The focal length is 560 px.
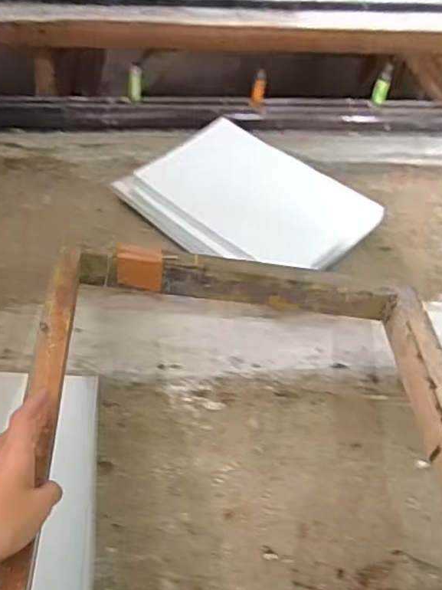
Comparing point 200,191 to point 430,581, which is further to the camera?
point 200,191

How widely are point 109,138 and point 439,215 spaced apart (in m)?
0.504

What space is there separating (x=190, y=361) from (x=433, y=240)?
0.412m

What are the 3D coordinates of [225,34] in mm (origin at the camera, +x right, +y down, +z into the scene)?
(-5, -485, 1320)

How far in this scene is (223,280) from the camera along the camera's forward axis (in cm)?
65.7

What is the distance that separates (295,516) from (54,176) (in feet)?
1.970

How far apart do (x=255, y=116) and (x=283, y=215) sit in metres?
0.244

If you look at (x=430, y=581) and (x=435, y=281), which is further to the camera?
(x=435, y=281)

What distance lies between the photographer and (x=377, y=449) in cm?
61.8

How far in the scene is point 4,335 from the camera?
65.5cm

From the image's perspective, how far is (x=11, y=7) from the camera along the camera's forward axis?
4.049 ft

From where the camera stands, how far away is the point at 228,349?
68.6cm

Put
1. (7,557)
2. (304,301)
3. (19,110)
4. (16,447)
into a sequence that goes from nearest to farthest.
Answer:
(7,557) < (16,447) < (304,301) < (19,110)

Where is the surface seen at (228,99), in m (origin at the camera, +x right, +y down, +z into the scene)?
(0.002, -0.276, 0.989)

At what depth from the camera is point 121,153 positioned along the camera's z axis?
0.933m

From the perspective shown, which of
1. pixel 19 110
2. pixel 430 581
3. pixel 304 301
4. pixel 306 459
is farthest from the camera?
pixel 19 110

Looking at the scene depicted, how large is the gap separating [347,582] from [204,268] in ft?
1.169

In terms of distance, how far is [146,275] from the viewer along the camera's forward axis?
64.0 cm

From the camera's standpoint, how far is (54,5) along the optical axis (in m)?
1.243

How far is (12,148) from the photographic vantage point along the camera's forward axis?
0.924 meters

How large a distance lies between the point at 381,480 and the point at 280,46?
1.026 metres

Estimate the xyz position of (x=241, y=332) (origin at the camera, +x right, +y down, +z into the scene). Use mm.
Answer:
(23, 52, 706)
